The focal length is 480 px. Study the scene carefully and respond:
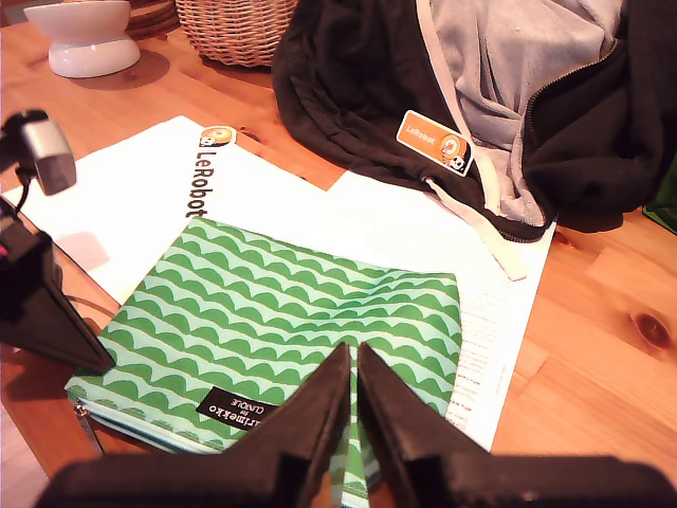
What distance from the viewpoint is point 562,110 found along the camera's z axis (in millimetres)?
449

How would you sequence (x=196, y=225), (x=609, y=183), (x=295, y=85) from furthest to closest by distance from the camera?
(x=295, y=85)
(x=609, y=183)
(x=196, y=225)

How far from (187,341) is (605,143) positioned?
37.2cm

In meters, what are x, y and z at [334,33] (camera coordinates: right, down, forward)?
(-0.012, -0.250, 0.538)

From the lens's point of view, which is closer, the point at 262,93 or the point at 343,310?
the point at 343,310

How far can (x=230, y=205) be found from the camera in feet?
1.489

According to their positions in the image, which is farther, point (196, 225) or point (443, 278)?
point (196, 225)

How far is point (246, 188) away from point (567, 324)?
1.017ft

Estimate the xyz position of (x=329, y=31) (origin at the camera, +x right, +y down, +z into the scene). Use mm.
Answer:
(-18, -251, 536)

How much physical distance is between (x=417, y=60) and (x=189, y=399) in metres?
0.413

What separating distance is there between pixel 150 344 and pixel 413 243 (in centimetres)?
22.4

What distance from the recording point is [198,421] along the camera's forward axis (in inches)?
10.47

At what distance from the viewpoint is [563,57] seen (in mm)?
448

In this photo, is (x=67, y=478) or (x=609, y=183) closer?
(x=67, y=478)

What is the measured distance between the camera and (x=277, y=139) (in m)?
0.542

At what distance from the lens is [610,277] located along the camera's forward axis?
386 millimetres

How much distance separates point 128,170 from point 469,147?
1.144ft

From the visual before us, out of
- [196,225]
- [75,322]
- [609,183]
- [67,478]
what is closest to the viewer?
[67,478]

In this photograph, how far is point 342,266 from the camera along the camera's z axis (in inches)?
14.03

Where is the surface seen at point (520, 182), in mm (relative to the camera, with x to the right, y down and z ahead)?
(162, -69, 444)

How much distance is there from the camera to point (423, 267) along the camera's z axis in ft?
1.294

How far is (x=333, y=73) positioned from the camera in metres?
0.547

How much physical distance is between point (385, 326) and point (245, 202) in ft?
0.755
